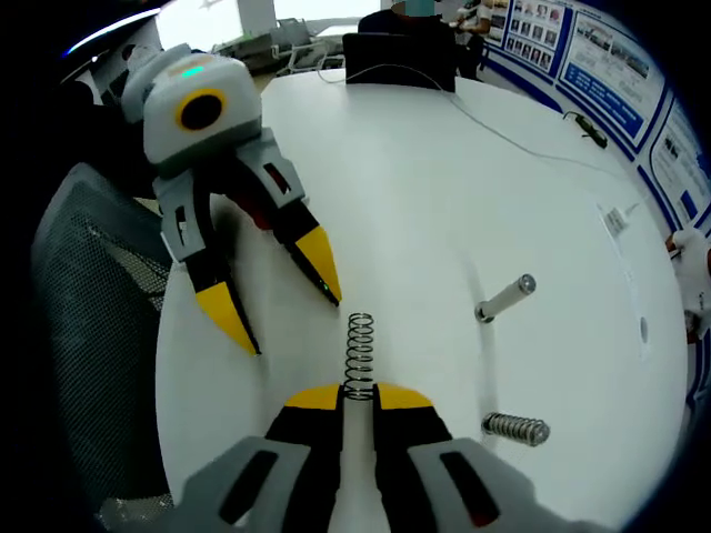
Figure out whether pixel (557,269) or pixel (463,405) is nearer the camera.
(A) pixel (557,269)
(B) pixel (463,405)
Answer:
(B)
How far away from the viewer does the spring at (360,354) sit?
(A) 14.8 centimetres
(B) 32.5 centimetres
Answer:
(A)
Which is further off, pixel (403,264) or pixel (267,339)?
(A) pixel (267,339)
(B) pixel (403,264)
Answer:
(B)
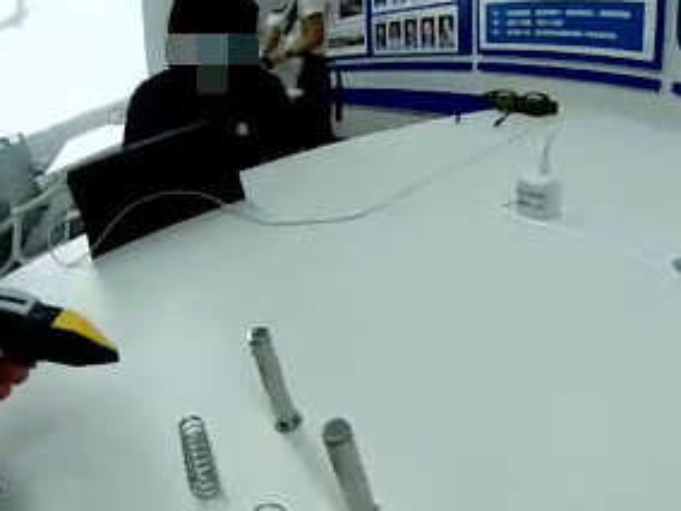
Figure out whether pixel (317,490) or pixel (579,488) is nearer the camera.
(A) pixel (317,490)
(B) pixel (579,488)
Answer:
(B)
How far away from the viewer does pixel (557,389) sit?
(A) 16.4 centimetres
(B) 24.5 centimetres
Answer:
(B)
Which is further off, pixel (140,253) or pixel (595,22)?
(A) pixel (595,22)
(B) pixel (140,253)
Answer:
(A)
